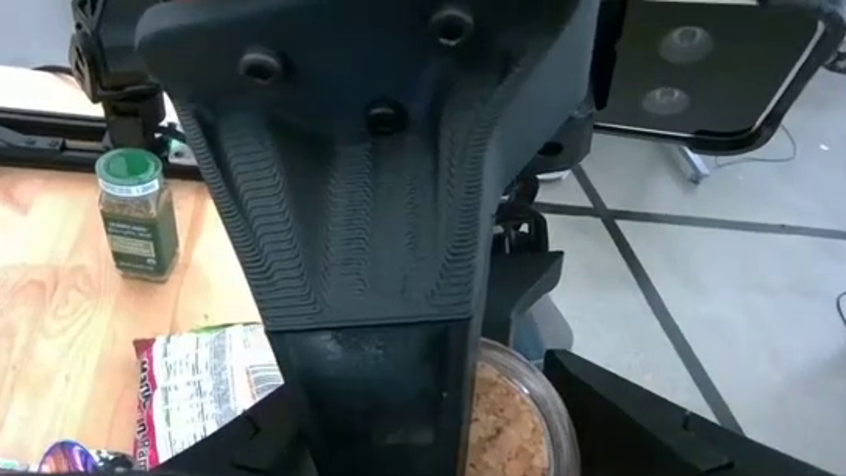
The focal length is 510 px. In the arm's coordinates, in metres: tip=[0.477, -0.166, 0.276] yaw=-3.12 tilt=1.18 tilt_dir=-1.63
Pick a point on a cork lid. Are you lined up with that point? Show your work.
Cork lid: at (518, 453)
Going straight down, the gripper lands at: (444, 370)
Error right in the picture ≈ 0.006 m
Error up in the picture ≈ -0.026 m
Picture right, in the arm's axes = (cos(yaw), sin(yaw)) = (cos(-3.12), sin(-3.12)) = (-1.000, -0.022)
Picture up, in the arm's axes = (-sin(yaw), cos(yaw)) = (0.022, -1.000)
Move = error right × picture right + error up × picture up = 0.006 × (-1.000, -0.022) + (-0.026) × (0.022, -1.000) = (-0.007, 0.026) m
New position = tip + move = (0.477, -0.166) + (-0.007, 0.026) = (0.470, -0.140) m
Length of the move = √((-0.007)² + 0.026²) = 0.027 m
Lined up (within 0.02 m)? 0.027 ≥ 0.02, so no
